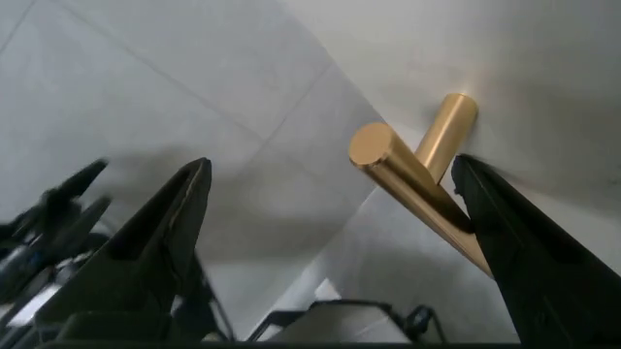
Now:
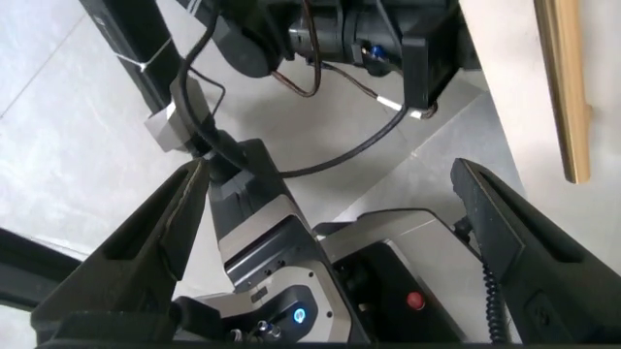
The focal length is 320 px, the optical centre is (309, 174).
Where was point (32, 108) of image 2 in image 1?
out of view
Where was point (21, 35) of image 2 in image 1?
out of view
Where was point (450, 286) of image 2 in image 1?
out of view
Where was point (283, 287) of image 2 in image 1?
out of view
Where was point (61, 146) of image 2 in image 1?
out of view
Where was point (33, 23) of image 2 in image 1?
out of view
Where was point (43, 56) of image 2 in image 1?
out of view
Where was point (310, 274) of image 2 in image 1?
out of view
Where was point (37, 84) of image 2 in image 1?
out of view
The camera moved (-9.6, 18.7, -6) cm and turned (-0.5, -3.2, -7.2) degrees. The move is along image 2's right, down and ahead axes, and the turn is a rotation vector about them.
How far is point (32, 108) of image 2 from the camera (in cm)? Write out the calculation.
In image 1: out of view, so can't triangulate
Depth ~ 64.1 cm
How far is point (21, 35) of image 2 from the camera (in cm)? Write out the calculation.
In image 1: out of view, so can't triangulate
Depth ~ 56.6 cm
